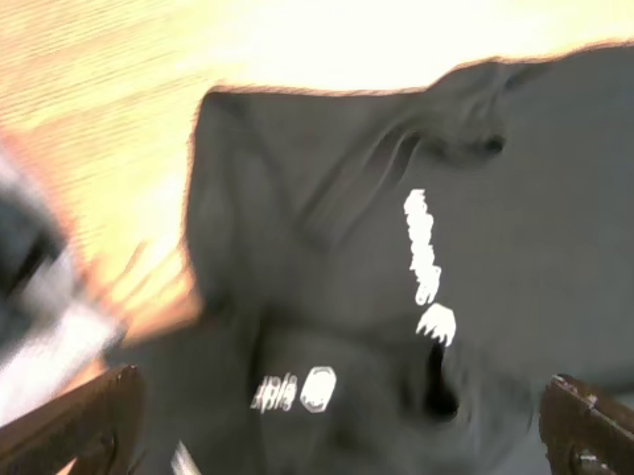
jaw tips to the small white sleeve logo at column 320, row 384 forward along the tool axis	5 in
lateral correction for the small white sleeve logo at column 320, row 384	left
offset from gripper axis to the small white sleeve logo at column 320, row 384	left: 1 in; down: 5 in
